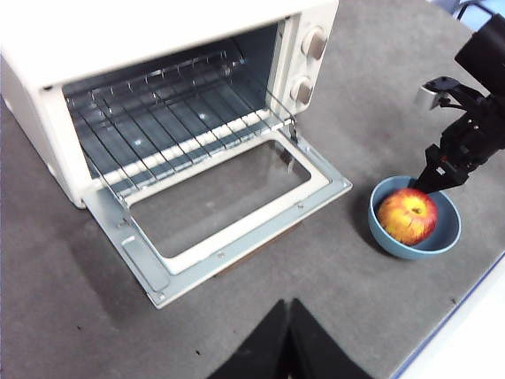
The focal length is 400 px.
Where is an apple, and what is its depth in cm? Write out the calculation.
Location: (408, 214)
Endpoints: (389, 196), (428, 234)
Span in pixels = √((428 - 389)² + (234 - 196)²) = 54 px
Real span ≈ 6.9 cm
Depth = focal length · real span / span in pixels = 400 · 6.9 / 54 = 51.1 cm
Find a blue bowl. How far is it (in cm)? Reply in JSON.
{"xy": [445, 235], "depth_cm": 52.7}
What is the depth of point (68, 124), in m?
0.368
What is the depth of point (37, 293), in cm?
42.8
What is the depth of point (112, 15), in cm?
38.3
